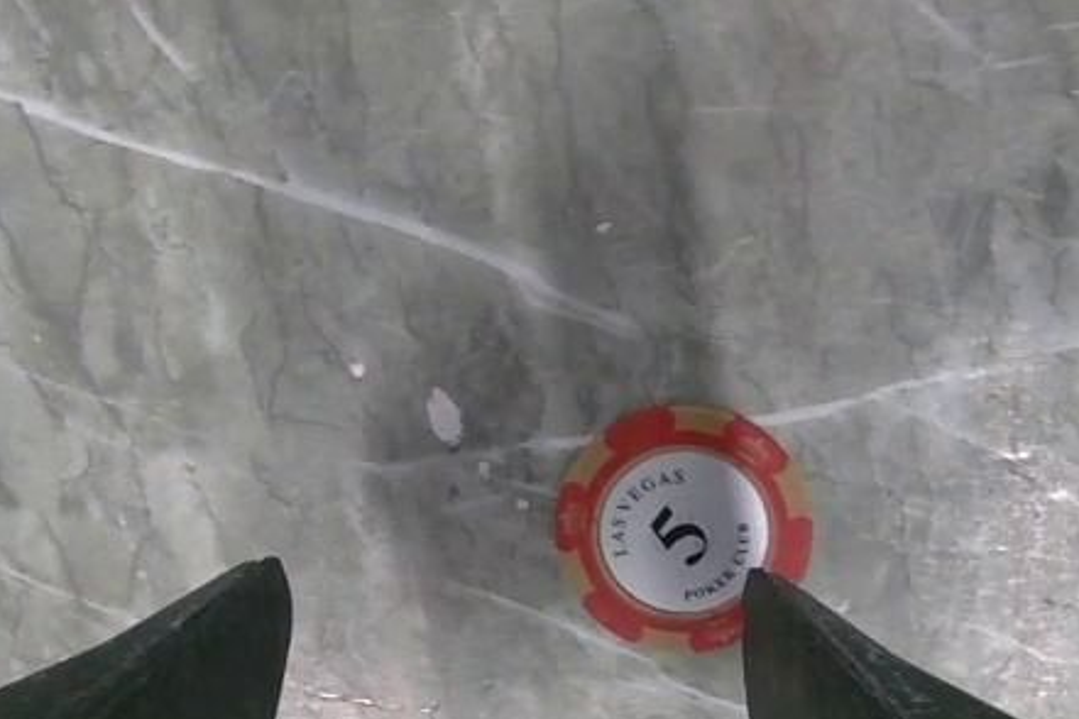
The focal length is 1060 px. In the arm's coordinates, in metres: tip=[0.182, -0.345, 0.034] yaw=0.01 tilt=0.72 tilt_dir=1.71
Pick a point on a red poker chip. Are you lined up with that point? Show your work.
Red poker chip: at (683, 500)
Where the gripper would land, going straight down: (533, 553)
Gap right in the picture ≈ 0.023 m
Gap up in the picture ≈ 0.010 m
Picture right, in the arm's axes = (cos(yaw), sin(yaw)) = (cos(0.01), sin(0.01)) = (1.000, 0.010)
Picture up, in the arm's axes = (-sin(yaw), cos(yaw)) = (-0.010, 1.000)
Move = gap right × picture right + gap up × picture up = 0.023 × (1.000, 0.010) + 0.010 × (-0.010, 1.000) = (0.023, 0.010) m
Target = tip + move = (0.182, -0.345) + (0.023, 0.010) = (0.205, -0.335) m
Length of the move = √(0.023² + 0.010²) = 0.025 m
Lined up (within 0.02 m)? 0.025 ≥ 0.02, so no
